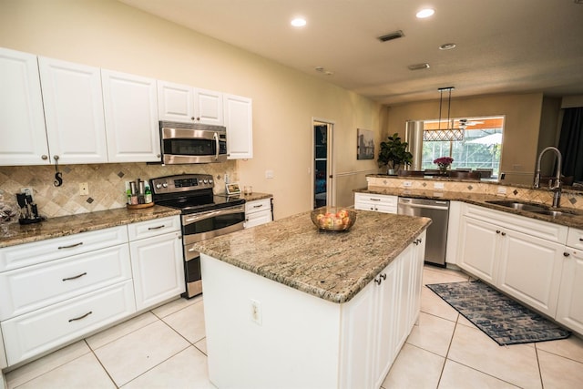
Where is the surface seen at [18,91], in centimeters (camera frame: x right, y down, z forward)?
(-185, -70, 191)

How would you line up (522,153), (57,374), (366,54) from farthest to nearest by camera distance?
(522,153)
(366,54)
(57,374)

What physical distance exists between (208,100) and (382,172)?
6.10 m

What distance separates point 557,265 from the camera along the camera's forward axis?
223 centimetres

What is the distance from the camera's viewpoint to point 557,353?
6.68ft

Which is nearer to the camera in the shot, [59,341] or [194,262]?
[59,341]

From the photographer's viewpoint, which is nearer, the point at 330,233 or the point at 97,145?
the point at 330,233

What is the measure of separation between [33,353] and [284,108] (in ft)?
12.8

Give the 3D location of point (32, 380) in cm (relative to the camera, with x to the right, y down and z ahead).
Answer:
(-167, 120, 182)

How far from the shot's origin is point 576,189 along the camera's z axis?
2.72 metres

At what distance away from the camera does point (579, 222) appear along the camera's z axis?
2.11 meters

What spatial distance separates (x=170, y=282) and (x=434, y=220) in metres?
3.02

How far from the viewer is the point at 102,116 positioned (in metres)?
2.31

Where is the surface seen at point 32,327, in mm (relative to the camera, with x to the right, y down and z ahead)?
(-1744, 895, 1896)

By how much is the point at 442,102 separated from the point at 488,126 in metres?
1.53

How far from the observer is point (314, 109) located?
5129 mm

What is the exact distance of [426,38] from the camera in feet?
11.1

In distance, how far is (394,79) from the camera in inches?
208

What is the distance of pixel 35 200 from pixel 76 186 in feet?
0.96

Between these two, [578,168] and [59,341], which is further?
[578,168]

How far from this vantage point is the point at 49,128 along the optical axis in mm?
2053

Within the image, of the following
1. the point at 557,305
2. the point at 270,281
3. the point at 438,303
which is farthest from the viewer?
the point at 438,303

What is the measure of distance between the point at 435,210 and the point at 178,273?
2971 mm
